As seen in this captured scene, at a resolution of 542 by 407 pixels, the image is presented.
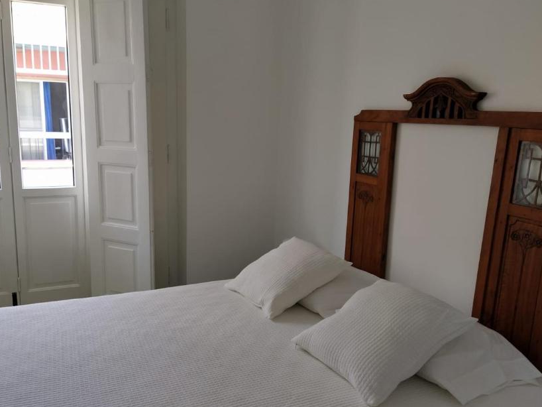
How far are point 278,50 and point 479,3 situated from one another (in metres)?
1.60

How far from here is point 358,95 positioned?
2627 millimetres

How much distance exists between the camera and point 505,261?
1.88 metres

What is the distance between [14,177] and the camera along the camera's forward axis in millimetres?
3106

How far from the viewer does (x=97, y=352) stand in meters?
1.80

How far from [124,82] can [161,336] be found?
169 centimetres

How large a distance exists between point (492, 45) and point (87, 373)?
75.8 inches

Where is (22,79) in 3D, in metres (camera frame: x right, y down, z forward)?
(-1.60, -0.80, 3.07)

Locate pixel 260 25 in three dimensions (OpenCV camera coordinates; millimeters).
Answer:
(-71, -1181, 3242)

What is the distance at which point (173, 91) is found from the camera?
326cm

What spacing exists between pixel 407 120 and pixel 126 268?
2.00m

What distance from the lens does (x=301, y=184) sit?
3.17 meters

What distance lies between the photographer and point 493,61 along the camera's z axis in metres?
1.90

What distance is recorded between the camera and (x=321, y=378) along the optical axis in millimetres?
1705

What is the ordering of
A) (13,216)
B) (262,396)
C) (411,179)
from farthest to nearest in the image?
(13,216) → (411,179) → (262,396)

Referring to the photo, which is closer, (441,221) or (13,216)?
(441,221)

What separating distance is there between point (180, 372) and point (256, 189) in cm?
188

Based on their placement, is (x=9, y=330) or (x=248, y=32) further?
(x=248, y=32)

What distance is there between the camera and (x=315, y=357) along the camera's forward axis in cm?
184

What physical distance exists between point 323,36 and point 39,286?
2506 millimetres

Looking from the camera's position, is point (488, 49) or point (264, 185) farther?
point (264, 185)

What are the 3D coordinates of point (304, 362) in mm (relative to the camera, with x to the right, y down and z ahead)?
(124, 596, 1808)

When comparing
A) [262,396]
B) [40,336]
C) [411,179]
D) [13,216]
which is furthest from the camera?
[13,216]
